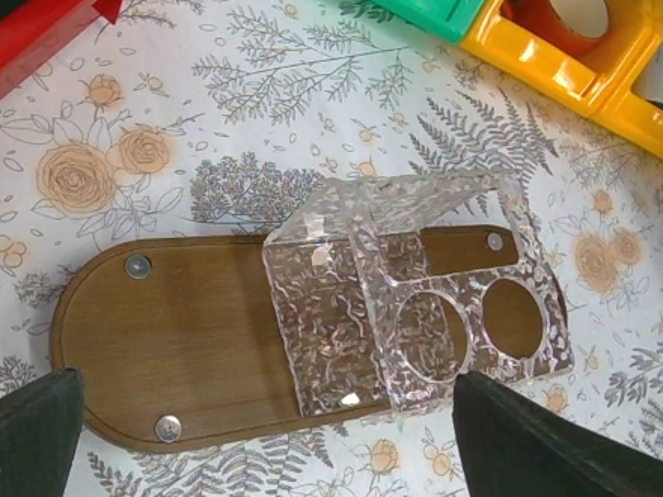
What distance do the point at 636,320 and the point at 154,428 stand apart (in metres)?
0.37

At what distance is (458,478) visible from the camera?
0.37 meters

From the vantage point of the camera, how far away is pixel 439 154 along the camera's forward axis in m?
0.45

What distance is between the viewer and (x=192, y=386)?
288 mm

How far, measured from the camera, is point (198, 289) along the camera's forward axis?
1.004 feet

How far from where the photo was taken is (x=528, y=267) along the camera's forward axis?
298mm

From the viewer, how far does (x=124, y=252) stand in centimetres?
29.5

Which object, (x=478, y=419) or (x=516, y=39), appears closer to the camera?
(x=478, y=419)

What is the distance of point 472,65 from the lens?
0.50 m

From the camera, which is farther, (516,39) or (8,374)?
(516,39)

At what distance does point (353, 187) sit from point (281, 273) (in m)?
0.07

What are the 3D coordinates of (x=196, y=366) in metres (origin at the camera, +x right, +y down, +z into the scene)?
(-0.063, 0.055, 0.292)

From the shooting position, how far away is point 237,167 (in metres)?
0.37

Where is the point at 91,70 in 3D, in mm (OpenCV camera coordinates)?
(-131, -97, 350)

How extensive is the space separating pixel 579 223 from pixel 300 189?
0.23m

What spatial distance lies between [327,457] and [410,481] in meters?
0.05

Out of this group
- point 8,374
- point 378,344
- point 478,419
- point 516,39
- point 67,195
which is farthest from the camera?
point 516,39

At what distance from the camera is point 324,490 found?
330mm

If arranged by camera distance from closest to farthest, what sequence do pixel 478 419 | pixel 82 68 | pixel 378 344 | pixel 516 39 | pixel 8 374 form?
1. pixel 478 419
2. pixel 378 344
3. pixel 8 374
4. pixel 82 68
5. pixel 516 39

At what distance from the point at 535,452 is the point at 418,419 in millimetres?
276

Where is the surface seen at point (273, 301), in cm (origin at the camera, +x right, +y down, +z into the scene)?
(-3.0, 2.7, 32.2)

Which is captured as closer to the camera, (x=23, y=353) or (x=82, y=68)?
(x=23, y=353)

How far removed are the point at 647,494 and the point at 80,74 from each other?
34.1 centimetres
